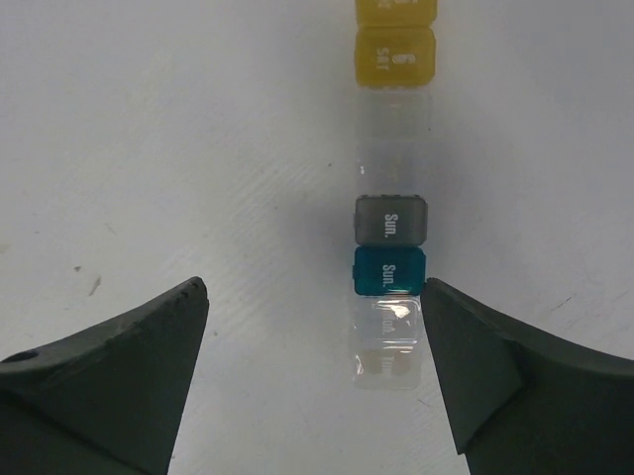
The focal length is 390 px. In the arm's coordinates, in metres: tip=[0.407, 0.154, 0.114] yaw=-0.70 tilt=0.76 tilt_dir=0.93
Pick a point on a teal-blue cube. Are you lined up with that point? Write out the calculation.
Teal-blue cube: at (383, 271)
Where the gripper would land, going straight down: (325, 250)
Error right in the picture: about 0.034 m
Error up in the picture: about -0.008 m
Picture right, in the arm's axes = (cos(yaw), sin(yaw)) = (cos(-0.70), sin(-0.70)) = (0.765, -0.644)
Picture up, in the arm's axes = (-sin(yaw), cos(yaw)) = (0.644, 0.765)
Move = error right * picture right + error up * picture up = 0.034 * (0.765, -0.644) + (-0.008) * (0.644, 0.765) = (0.021, -0.028) m
Target = tip + move = (0.407, 0.154) + (0.021, -0.028) = (0.428, 0.126) m
Distance to move = sqrt(0.021^2 + (-0.028)^2) = 0.035 m
Lined up (within 0.02 m)? 0.035 >= 0.02, so no
